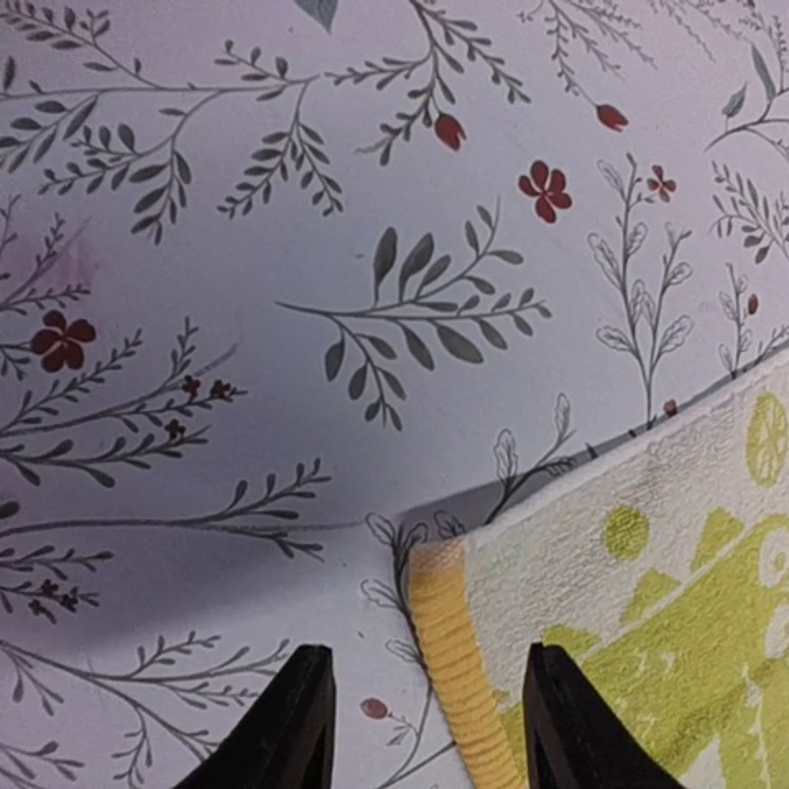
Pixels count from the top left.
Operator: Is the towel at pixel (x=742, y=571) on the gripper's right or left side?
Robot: right
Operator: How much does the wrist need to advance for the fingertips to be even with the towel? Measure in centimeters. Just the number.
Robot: 6.5
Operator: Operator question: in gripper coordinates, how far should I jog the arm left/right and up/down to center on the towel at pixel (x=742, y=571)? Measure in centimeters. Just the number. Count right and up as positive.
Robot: 11.2, -4.7
